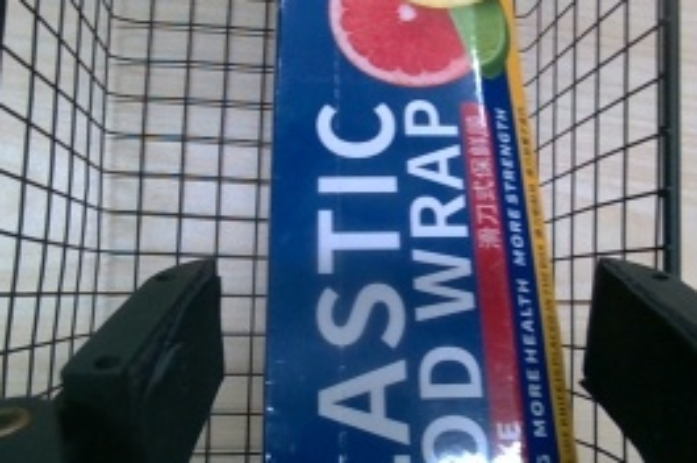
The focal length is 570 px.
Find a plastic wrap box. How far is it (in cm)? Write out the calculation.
Pixel: (403, 272)
Endpoints: (269, 260), (548, 260)
Span in the image = 548 − 269 = 279 px
True span ≈ 4.8 cm
Distance from the camera = focal length × true span / span in the image = 570 × 4.8 / 279 = 9.8 cm
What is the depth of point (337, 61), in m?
0.107
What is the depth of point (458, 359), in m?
0.090
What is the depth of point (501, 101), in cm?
10.8
